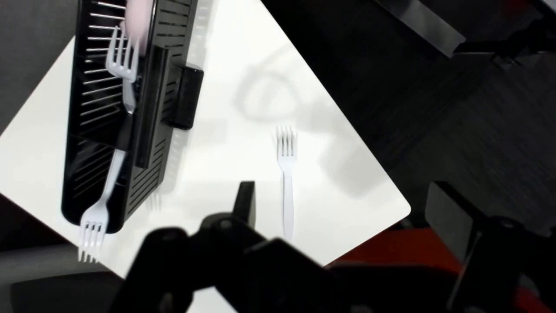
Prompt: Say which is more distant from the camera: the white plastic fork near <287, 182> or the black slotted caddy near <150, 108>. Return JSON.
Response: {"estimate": "white plastic fork"}

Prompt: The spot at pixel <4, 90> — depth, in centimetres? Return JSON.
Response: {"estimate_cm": 62.9}

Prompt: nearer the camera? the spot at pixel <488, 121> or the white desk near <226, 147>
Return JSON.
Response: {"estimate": "white desk near <226, 147>"}

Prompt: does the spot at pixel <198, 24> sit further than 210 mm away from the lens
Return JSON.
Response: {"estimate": true}

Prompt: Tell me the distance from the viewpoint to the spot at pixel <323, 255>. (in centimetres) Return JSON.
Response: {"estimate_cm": 46.8}

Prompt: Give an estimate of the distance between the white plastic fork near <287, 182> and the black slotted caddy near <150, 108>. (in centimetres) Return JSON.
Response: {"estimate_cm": 20.4}

